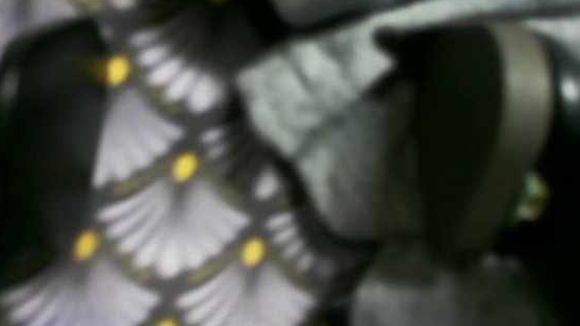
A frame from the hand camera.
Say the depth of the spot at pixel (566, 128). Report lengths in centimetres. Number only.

7.9

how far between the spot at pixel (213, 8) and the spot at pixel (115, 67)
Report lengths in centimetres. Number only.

2.4

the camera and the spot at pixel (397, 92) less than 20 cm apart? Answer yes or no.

Yes

